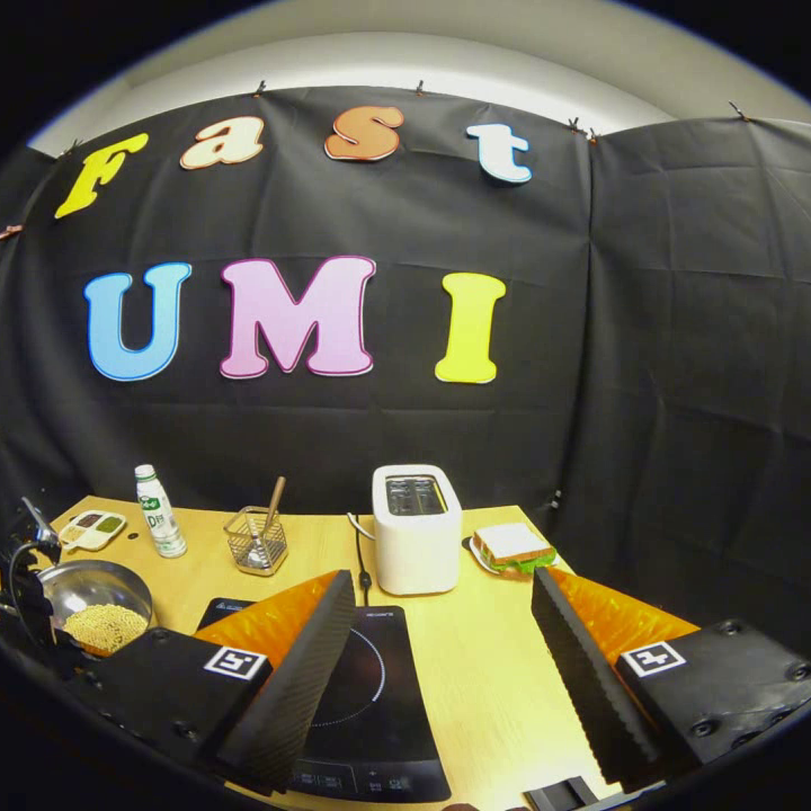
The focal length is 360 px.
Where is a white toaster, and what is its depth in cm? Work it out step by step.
Pixel: (412, 497)
Edge pixels: (376, 531), (460, 526)
Size in pixels = sqrt((460 - 376)**2 + (531 - 526)**2) = 84 px
Actual size ~ 11.5 cm
Distance = focal length * actual size / size in pixels = 360 * 11.5 / 84 = 49.3 cm
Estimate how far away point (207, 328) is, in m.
0.715
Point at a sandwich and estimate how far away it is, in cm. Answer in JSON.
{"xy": [513, 550], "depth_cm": 54.4}
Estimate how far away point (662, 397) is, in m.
0.775
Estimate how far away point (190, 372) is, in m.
0.726
